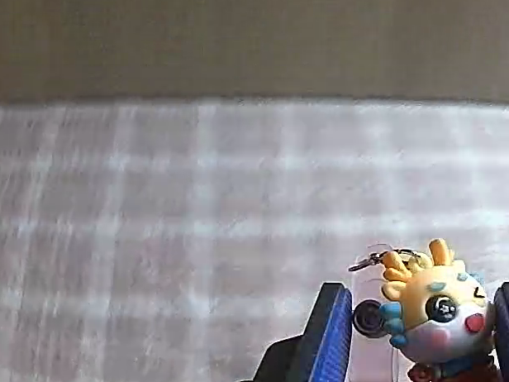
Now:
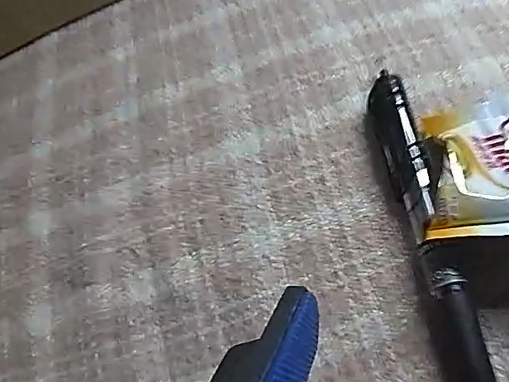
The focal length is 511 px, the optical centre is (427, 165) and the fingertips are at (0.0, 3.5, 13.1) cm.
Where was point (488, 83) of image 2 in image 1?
out of view
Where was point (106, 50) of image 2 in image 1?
[265, 149]
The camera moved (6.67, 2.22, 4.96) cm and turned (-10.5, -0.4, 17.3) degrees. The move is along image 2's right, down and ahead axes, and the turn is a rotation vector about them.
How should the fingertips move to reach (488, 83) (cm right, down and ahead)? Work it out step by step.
Match in image 1: out of view, so can't triangulate
Depth ≈ 18.6 cm
Right of the camera = (x − centre x) × depth / focal length = (488 − 427) × 18.6 / 511 = 2.2 cm
Down from the camera = (y − centre y) × depth / focal length = (83 − 165) × 18.6 / 511 = -3.0 cm
Offset = (right, down, depth) − fingertips = (2.2, -3.0, 18.6) − (0.0, 3.5, 13.1) = (2.2, -6.5, 5.5) cm
If I closed now, would that point be between the fingertips? no
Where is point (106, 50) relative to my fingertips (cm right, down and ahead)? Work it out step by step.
Match in image 1: (265, 149)
Lens distortion: too large to triangulate
Depth ≈ 19.9 cm
Right of the camera ≈ -14.9 cm
Down from the camera ≈ -5.3 cm
Offset = (right, down, depth) − fingertips = (-14.9, -5.3, 19.9) − (0.0, 3.5, 13.1) = (-14.9, -8.8, 6.8) cm
If I closed now, would that point be between the fingertips? no
